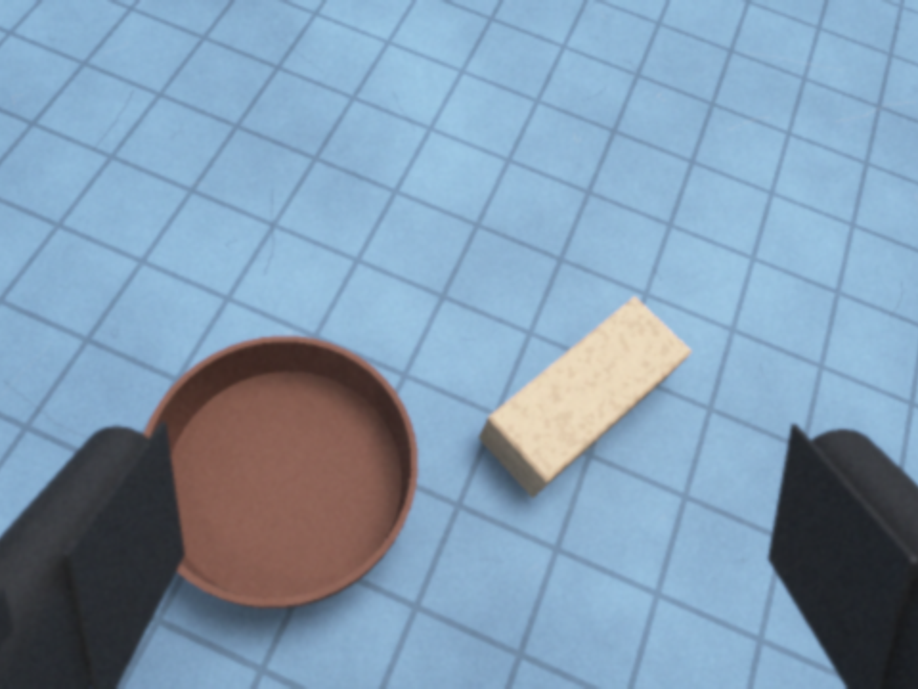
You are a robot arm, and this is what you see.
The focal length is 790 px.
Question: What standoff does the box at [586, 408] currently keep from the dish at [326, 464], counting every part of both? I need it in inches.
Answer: 0.8

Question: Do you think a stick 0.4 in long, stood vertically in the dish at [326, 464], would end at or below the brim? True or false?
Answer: True

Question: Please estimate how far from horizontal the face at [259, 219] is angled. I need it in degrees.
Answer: 0

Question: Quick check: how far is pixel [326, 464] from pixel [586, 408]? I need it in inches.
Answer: 2.7

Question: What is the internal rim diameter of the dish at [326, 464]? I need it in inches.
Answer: 2.4

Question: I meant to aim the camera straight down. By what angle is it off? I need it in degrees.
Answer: 26

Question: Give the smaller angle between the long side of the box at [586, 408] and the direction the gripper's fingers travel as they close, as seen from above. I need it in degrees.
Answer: 42

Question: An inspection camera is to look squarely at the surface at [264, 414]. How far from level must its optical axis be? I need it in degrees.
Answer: 90

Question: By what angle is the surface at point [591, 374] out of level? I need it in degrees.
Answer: 0

